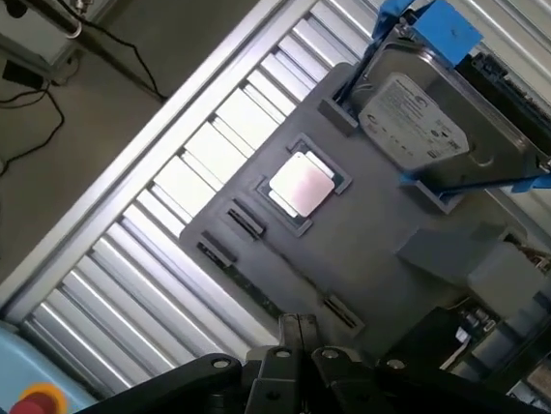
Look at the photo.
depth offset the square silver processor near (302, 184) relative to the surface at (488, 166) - 0.098 meters
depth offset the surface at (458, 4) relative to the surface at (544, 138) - 0.159 meters
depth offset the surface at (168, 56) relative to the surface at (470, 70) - 1.013 meters
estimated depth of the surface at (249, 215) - 0.318 meters
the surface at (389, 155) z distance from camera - 0.306 meters
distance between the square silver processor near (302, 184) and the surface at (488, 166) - 0.136 meters
